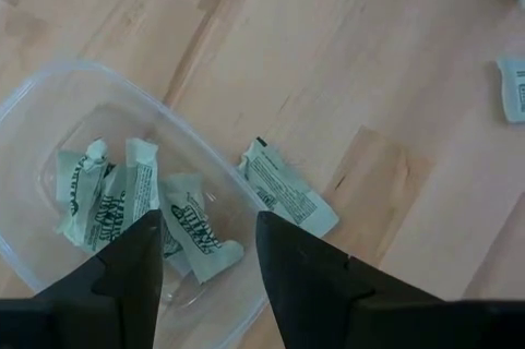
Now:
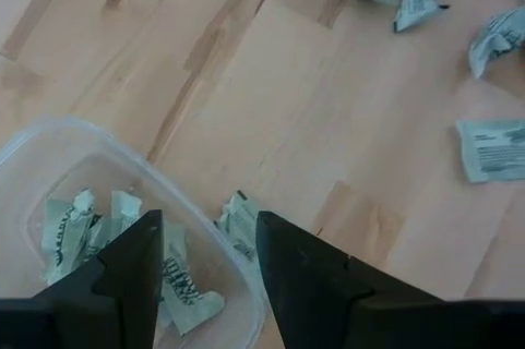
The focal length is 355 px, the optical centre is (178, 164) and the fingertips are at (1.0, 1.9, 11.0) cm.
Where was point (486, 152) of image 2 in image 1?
out of view
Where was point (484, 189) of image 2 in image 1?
[522, 130]
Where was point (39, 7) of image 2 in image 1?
out of view
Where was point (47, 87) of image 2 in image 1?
[52, 33]
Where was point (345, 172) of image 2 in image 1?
[370, 117]
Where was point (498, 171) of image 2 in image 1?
out of view
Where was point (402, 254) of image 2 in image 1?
[430, 200]
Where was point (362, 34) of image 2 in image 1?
out of view
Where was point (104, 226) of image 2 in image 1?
[118, 175]
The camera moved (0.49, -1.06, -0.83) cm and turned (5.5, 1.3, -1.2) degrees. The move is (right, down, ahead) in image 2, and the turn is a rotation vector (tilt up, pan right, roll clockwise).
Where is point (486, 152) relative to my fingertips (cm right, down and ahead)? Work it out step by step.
Same point in image 1: out of view, so can't triangulate
Depth by eye ~ 19.2 cm
Right of the camera ~ 16.9 cm
Down from the camera ~ -0.7 cm
Offset = (right, down, depth) - fingertips = (16.9, -0.7, 19.2) - (1.0, 1.9, 11.0) = (15.9, -2.6, 8.2) cm
Would closing now pinch that exact spot? no
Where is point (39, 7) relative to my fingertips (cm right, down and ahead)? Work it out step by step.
Same point in image 1: out of view, so can't triangulate
Depth by eye ~ 22.4 cm
Right of the camera ~ -8.9 cm
Down from the camera ~ -10.1 cm
Offset = (right, down, depth) - fingertips = (-8.9, -10.1, 22.4) - (1.0, 1.9, 11.0) = (-9.9, -12.0, 11.4) cm
Would closing now pinch that exact spot? no
